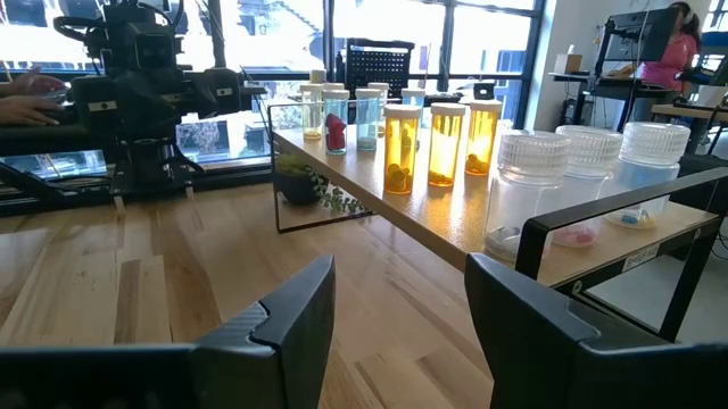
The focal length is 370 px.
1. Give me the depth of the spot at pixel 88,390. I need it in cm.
3.6
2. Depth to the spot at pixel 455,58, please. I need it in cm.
443.2
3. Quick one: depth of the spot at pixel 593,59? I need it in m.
3.080
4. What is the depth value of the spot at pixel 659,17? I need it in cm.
274.0
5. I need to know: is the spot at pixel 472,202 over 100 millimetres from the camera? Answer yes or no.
yes
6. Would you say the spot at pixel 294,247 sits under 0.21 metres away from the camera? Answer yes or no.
no
